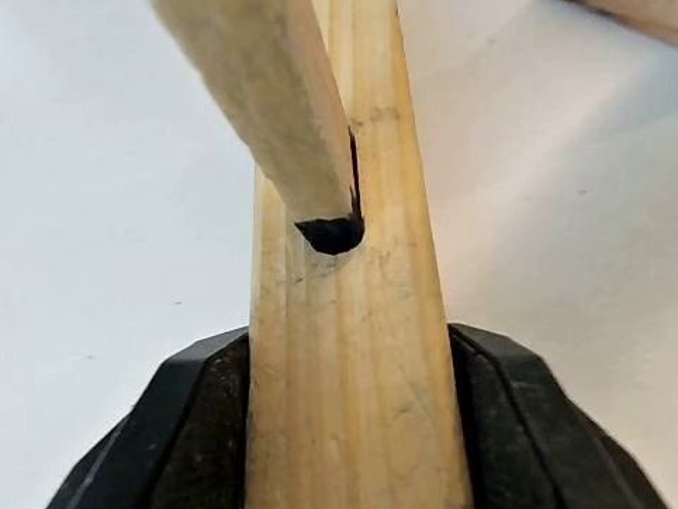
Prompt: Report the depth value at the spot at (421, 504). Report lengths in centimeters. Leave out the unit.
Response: 6.5

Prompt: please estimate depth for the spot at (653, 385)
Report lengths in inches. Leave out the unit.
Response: 3.3

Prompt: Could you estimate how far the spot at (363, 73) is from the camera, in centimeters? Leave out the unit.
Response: 11.1

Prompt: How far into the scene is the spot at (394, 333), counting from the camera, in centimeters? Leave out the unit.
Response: 7.9

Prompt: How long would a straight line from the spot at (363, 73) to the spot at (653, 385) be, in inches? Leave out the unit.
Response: 3.7

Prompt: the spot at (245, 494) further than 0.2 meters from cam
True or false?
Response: false

